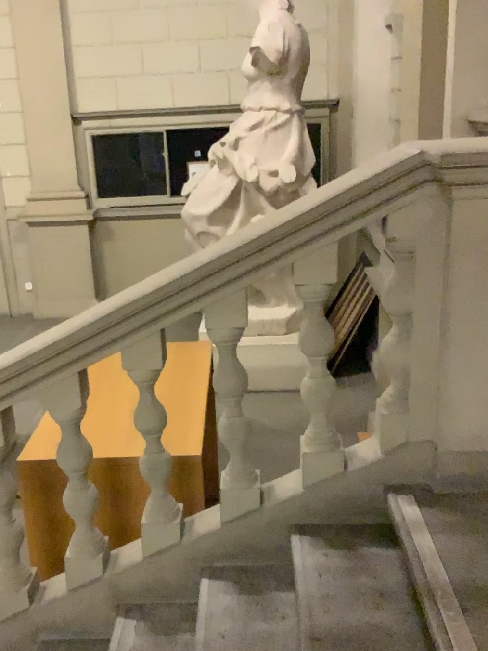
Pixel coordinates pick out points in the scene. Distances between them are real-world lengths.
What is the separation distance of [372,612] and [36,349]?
1265 mm

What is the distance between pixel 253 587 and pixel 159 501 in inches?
16.9

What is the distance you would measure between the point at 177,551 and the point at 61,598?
1.52ft

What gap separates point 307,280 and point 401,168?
0.41 meters

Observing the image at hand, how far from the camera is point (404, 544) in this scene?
2.17m

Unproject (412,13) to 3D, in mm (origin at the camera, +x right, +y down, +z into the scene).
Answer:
(1017, -1893, 4835)

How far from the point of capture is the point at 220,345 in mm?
2415

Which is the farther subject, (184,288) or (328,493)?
(328,493)

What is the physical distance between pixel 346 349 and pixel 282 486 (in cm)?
52

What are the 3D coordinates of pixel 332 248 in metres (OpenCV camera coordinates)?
(0.26, -0.23, 2.29)

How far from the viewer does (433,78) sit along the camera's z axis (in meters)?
4.71

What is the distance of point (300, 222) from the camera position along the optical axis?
2226mm

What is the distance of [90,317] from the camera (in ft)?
7.90

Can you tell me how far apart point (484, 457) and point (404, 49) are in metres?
3.34

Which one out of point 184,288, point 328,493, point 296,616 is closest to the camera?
point 296,616

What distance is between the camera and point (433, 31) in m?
4.62

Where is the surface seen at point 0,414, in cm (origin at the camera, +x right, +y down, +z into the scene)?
(-79, 29, 247)

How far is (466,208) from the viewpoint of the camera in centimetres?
220

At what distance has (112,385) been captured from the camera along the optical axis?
358 cm

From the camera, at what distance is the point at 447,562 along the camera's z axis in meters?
2.02

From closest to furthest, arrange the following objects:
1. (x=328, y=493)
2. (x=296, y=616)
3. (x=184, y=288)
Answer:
(x=296, y=616), (x=184, y=288), (x=328, y=493)

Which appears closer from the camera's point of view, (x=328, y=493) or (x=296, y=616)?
(x=296, y=616)
